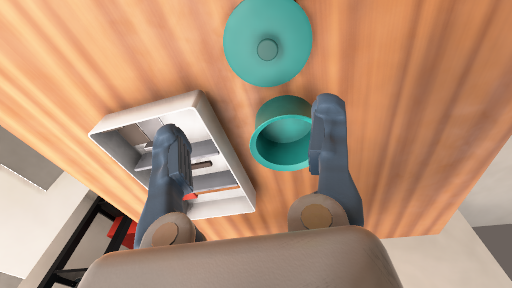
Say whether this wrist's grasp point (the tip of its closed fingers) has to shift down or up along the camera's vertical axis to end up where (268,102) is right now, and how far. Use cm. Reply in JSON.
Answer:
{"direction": "up", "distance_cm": 5.1}

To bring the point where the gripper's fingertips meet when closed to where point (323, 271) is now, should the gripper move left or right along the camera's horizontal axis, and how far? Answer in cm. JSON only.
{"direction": "right", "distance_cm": 1.8}

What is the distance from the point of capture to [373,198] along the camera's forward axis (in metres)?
0.494

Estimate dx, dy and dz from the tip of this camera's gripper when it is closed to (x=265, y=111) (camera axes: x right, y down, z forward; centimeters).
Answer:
(1.9, -3.5, 17.9)

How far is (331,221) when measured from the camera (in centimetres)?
6.1

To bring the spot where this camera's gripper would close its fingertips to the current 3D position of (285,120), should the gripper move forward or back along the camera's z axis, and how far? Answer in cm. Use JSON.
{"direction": "forward", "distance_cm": 21.7}

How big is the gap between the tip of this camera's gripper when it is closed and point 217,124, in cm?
21.9

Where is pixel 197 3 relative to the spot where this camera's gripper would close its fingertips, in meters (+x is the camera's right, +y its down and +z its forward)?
(-0.061, -0.146, 0.112)

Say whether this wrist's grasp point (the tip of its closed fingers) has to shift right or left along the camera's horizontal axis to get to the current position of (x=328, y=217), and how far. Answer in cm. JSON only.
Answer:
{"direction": "right", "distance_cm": 2.7}

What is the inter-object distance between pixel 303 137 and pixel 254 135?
0.111 meters

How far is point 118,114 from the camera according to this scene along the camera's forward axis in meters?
0.324

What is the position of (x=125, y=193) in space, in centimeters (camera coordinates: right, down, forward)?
(-31.6, 12.0, 50.5)

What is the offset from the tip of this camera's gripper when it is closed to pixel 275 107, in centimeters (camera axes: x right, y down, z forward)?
(3.3, -4.0, 17.1)

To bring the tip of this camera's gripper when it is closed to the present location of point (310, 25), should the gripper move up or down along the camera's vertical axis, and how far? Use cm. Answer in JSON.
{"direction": "up", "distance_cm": 12.5}

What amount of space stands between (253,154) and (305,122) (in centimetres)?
10.3

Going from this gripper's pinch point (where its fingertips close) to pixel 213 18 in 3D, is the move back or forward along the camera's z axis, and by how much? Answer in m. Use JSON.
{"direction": "forward", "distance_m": 0.122}

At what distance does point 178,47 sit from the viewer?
26.8cm

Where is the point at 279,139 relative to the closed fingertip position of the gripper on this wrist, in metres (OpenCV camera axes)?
(0.047, 0.004, 0.246)

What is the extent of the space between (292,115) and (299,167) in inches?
4.13

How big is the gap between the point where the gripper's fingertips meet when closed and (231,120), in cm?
22.8
